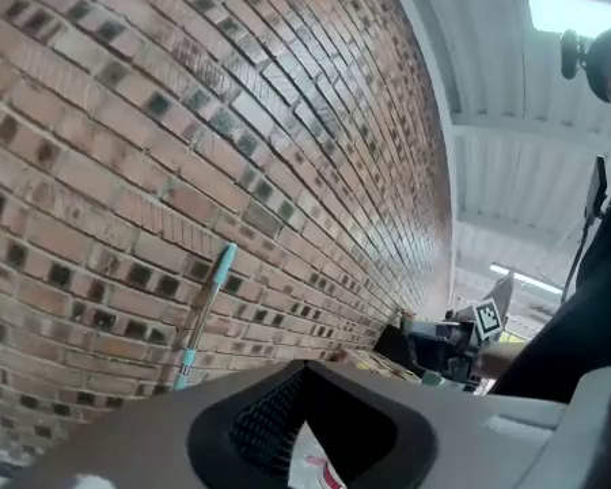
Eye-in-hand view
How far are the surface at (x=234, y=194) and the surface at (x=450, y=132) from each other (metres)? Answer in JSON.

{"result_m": 1.943}

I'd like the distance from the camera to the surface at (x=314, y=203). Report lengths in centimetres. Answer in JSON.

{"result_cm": 62.3}

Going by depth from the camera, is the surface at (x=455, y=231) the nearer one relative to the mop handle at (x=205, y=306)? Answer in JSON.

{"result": false}

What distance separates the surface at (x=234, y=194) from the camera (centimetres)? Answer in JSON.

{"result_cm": 44.9}

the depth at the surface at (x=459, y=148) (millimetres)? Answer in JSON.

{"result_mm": 1808}

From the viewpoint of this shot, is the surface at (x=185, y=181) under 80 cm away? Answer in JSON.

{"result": true}

